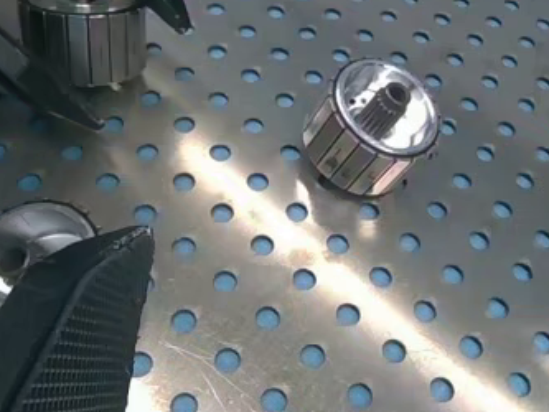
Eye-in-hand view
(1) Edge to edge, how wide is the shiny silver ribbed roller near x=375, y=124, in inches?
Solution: 1.8 inches
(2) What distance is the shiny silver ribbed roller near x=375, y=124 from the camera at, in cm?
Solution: 20.8 centimeters
